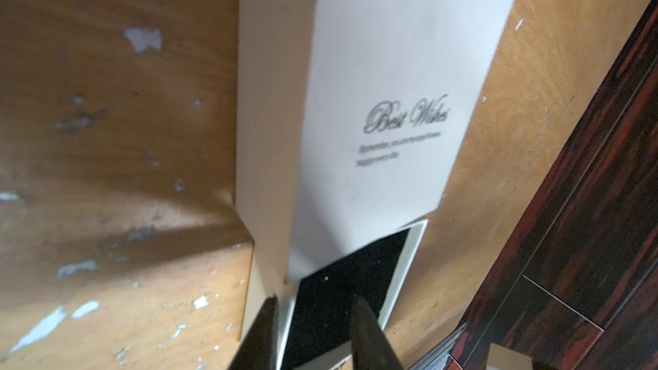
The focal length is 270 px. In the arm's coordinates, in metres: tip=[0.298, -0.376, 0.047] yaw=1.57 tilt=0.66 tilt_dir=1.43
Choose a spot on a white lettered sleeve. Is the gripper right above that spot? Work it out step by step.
White lettered sleeve: pixel (394, 78)
Where the gripper would land: (261, 248)
Offset right in the image ~ 0.026 m
Offset up in the image ~ 0.072 m
Image right, in the arm's axes = (cos(yaw), sin(yaw)) = (cos(1.57), sin(1.57)) = (0.001, 1.000)
Image up, in the arm's axes = (-sin(yaw), cos(yaw)) = (-1.000, 0.001)
Move = offset right * image right + offset up * image up = 0.026 * (0.001, 1.000) + 0.072 * (-1.000, 0.001) = (-0.072, 0.026) m
New position = tip + move = (0.298, -0.376) + (-0.072, 0.026) = (0.226, -0.350) m
Length of the move = sqrt((-0.072)**2 + 0.026**2) = 0.077 m
Lined up (within 0.02 m)? 0.077 >= 0.02, so no
